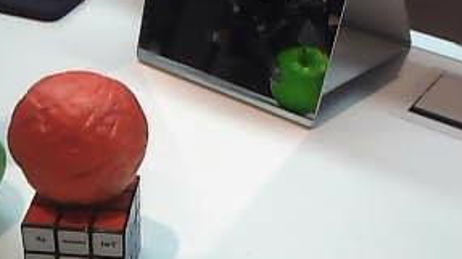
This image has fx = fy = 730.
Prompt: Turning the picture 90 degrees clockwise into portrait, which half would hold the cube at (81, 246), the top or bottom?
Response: Top

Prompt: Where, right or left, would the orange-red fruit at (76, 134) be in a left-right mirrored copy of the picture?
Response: Right

